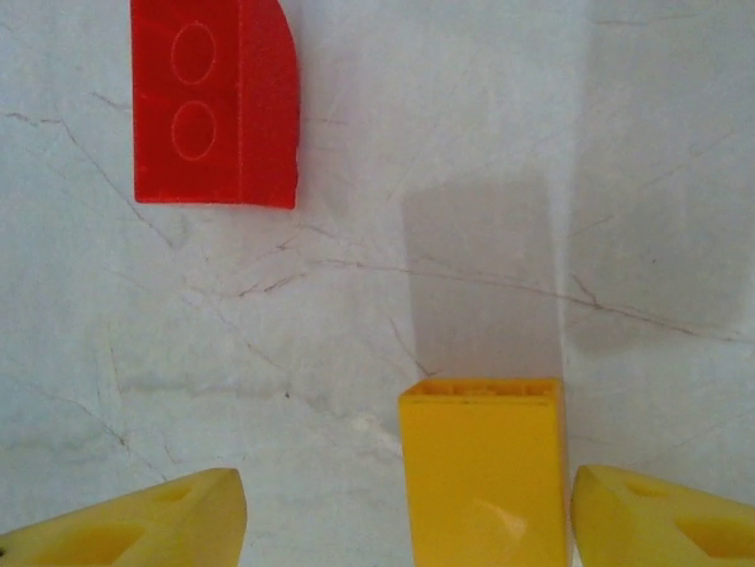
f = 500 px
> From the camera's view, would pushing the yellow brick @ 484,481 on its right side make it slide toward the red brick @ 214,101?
yes
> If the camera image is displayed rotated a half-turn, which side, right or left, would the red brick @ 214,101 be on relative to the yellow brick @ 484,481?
right
